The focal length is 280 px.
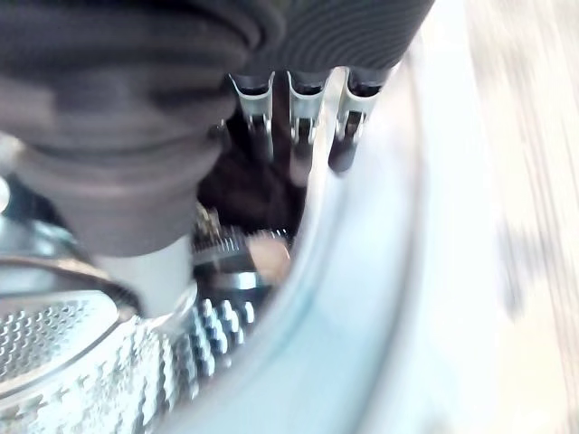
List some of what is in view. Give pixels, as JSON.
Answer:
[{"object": "drum", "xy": [82, 363]}]

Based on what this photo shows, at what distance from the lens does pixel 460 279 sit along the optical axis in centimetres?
13.5

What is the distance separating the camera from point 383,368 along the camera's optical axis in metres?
0.119

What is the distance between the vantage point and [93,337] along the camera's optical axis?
0.078m

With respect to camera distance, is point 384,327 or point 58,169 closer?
point 58,169

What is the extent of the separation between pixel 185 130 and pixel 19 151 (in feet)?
0.082

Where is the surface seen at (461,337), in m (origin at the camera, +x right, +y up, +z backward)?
(0.081, -0.047, -0.124)

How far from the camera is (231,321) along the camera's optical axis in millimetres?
94

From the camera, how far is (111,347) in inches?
3.12

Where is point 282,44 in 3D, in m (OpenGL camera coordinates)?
(0.001, 0.030, -0.047)

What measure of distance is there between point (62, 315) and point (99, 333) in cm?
1.1

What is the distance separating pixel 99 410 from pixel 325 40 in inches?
3.99

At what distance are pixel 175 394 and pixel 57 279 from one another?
4.6cm

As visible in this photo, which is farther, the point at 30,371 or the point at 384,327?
the point at 384,327

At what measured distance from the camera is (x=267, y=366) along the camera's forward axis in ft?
0.315

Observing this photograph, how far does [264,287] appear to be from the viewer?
0.330 ft

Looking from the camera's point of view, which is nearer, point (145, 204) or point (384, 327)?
point (145, 204)

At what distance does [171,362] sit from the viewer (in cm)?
8.5
